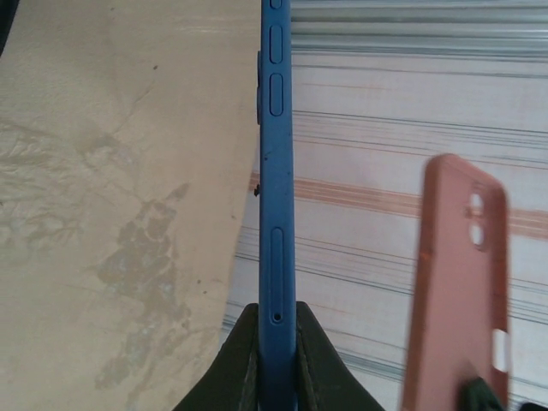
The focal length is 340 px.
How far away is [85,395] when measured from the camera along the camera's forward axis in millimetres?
228

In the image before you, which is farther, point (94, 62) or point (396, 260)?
point (396, 260)

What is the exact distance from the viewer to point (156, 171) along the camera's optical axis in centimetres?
26.3

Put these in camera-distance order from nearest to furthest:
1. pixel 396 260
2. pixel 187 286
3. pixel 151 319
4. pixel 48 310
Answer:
1. pixel 48 310
2. pixel 151 319
3. pixel 187 286
4. pixel 396 260

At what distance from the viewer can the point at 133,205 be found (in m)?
0.245

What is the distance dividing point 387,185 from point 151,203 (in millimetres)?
334

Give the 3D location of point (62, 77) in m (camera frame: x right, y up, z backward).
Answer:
(-0.111, 0.067, -0.176)

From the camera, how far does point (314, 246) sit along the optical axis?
494 millimetres

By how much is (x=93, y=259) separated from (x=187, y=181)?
0.116m

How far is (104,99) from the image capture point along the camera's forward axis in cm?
20.5

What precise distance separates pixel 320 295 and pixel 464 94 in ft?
1.133

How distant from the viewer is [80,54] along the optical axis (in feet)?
0.601

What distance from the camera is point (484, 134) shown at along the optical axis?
44.5 centimetres

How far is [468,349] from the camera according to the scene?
173 mm

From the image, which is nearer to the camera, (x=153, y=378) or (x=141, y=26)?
(x=141, y=26)

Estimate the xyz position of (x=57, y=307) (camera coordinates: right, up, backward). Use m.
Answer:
(-0.127, -0.062, -0.197)

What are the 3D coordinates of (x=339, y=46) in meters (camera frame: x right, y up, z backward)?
(0.105, 0.239, -0.507)

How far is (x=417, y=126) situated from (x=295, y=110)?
0.179m

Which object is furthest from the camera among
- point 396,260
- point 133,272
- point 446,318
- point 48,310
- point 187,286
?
point 396,260

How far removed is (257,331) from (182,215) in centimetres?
25.0

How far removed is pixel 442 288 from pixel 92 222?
206 millimetres

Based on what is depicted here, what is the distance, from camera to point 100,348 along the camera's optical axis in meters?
0.235

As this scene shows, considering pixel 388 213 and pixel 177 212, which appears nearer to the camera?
pixel 177 212
